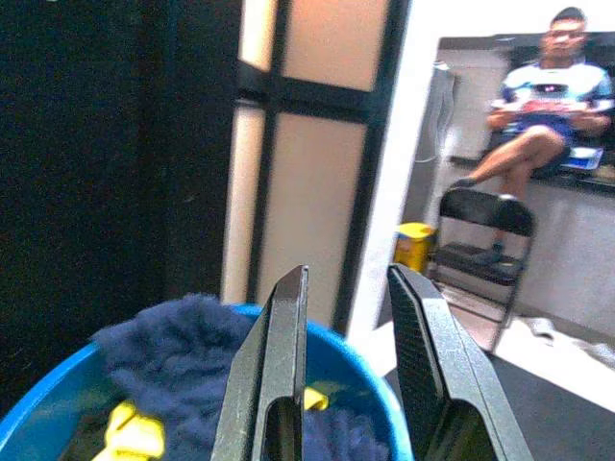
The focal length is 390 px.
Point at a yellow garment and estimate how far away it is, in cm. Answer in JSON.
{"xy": [133, 434], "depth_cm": 32.7}
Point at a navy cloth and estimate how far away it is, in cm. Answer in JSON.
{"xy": [169, 355], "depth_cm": 37.5}
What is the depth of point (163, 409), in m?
0.34
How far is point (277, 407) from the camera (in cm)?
6.8
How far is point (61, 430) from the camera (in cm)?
32.8
